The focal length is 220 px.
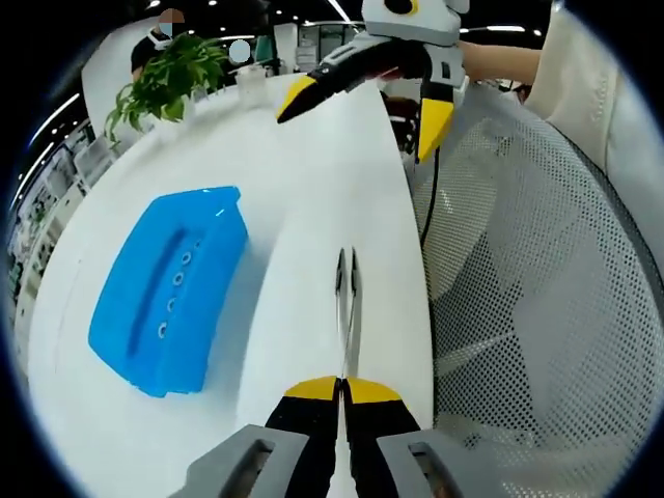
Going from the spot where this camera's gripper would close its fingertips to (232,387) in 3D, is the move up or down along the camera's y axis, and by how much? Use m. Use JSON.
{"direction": "down", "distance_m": 0.025}

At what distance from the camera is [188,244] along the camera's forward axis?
191mm

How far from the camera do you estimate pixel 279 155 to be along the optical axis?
28.6 cm

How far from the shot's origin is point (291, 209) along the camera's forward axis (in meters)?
0.219

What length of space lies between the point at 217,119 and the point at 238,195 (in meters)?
0.554

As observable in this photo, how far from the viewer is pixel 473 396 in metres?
0.119

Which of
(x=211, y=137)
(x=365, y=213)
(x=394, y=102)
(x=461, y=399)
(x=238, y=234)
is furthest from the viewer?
(x=394, y=102)

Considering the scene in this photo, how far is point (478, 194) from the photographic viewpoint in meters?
0.194

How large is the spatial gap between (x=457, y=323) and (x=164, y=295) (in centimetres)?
27.5

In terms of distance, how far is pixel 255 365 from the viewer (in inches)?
5.35

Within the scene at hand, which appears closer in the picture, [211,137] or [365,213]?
[365,213]

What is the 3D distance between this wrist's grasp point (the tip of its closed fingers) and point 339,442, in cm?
5.4

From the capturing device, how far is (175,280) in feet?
0.545

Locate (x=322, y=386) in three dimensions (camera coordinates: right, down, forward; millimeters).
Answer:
(-10, 54, 91)

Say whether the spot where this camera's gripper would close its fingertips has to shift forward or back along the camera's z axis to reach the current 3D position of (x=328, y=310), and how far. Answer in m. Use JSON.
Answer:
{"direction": "forward", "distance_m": 0.045}

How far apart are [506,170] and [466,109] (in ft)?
0.346

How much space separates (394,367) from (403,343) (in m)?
0.019

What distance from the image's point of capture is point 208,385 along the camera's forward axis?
0.406 ft

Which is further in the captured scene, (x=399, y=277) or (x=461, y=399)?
(x=399, y=277)

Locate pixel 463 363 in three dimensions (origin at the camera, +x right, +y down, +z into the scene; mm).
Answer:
(95, 74, 145)

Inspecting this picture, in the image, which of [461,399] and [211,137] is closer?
[461,399]

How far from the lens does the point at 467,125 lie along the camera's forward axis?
194mm

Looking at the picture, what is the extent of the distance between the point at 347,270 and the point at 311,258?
0.032 metres

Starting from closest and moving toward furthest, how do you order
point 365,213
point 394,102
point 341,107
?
point 365,213 < point 341,107 < point 394,102

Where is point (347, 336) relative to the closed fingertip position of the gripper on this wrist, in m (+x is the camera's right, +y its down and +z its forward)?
(-0.002, -0.011, 0.035)

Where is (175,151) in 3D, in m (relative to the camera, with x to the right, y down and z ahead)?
(-0.401, -0.282, 0.346)

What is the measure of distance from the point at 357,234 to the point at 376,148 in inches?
7.33
